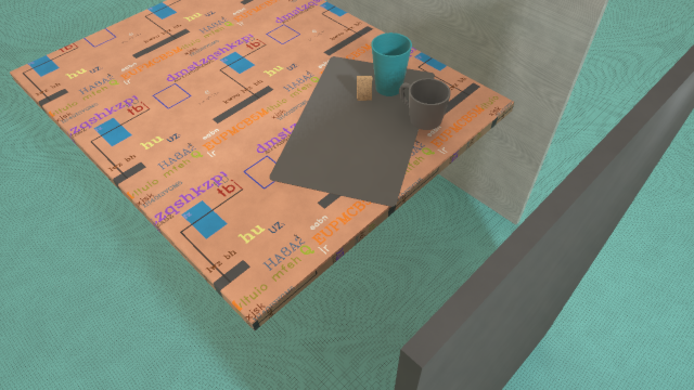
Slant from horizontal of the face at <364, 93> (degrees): 90 deg
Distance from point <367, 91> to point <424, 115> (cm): 15 centimeters
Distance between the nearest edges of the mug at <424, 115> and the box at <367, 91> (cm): 6 centimeters
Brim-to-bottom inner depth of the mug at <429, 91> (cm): 7 centimeters
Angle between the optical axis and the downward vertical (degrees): 39 deg
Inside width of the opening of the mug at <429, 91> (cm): 7 centimeters
